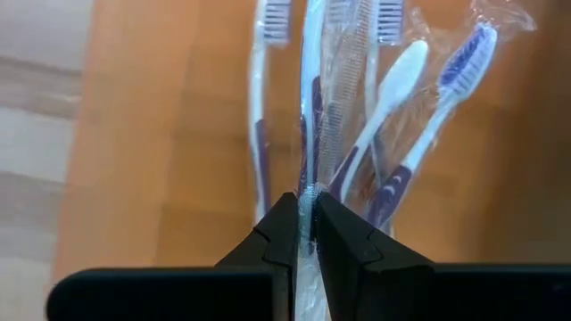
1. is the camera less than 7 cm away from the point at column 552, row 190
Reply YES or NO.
NO
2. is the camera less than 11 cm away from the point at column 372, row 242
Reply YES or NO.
YES
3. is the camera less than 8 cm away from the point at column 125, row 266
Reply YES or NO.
NO
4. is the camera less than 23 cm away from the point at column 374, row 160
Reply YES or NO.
YES
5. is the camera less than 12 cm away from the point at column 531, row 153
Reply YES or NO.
NO
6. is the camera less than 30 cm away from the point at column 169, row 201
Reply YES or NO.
YES
